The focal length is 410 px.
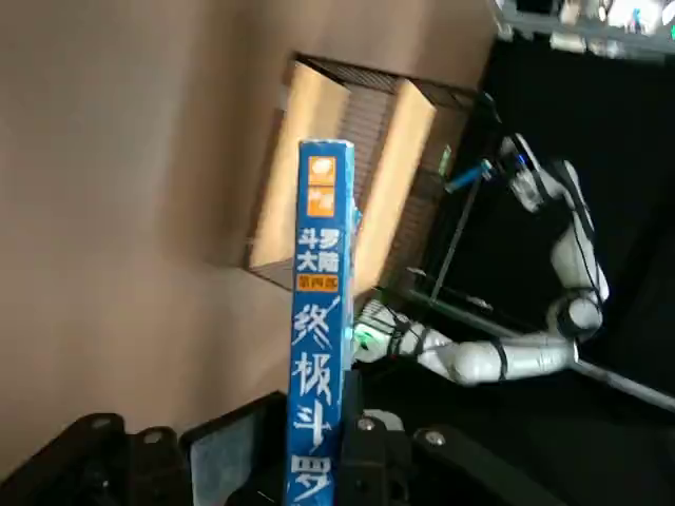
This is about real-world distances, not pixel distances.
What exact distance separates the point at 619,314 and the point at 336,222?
5.815ft

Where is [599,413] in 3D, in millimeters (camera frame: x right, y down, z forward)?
(967, 576, 1507)

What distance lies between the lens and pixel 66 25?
28.6 cm

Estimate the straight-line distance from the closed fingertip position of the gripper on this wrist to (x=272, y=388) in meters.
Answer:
0.744

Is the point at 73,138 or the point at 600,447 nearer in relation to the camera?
the point at 73,138

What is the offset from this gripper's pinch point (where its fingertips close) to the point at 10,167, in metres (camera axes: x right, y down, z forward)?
(-0.224, -0.115, 0.130)

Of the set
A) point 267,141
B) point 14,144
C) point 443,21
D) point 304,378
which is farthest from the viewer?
point 443,21

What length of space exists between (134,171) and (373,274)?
34.8cm

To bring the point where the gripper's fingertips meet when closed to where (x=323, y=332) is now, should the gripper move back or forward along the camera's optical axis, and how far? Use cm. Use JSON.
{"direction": "back", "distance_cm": 3.6}

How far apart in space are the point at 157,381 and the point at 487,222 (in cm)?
133.8

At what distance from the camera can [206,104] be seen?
42.2 cm

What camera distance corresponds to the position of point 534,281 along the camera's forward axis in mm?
1525

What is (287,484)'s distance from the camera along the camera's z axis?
4.54 inches

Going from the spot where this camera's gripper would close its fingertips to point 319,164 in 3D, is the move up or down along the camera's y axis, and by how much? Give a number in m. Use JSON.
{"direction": "up", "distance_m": 0.079}

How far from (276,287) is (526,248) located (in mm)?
1145

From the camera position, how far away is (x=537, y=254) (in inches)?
59.27

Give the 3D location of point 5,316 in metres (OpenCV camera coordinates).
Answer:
(-0.264, 0.046, 0.320)

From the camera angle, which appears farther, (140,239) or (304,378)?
(140,239)

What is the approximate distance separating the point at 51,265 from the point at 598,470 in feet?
5.477

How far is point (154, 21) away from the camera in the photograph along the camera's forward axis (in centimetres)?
34.0

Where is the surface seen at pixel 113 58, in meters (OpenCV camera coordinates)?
(-0.179, -0.159, 0.322)

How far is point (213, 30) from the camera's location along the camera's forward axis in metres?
0.395

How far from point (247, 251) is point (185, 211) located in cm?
14.5

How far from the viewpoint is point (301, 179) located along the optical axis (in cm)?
12.2

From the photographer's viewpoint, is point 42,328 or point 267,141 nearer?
point 42,328

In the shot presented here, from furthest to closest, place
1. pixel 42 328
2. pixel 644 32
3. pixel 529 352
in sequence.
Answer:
pixel 644 32 > pixel 529 352 > pixel 42 328

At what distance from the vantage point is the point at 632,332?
1.526 meters
